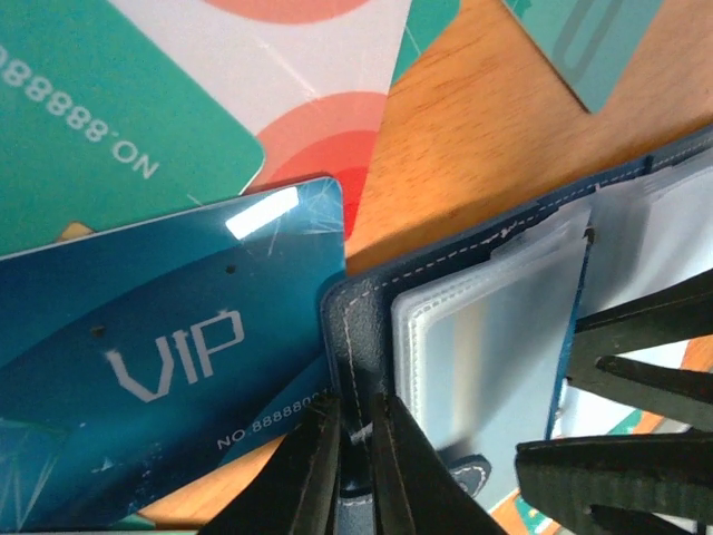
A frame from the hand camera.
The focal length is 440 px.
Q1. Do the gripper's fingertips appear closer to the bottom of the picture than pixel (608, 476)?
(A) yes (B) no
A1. B

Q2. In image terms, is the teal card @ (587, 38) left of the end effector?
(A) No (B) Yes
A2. A

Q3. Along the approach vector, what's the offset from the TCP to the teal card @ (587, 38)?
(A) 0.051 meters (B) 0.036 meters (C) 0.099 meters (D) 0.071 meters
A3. B

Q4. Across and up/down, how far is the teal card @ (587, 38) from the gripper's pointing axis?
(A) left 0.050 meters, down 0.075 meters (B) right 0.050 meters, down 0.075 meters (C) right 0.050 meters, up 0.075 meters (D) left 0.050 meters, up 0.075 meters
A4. C

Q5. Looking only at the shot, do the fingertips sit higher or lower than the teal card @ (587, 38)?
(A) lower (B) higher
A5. A

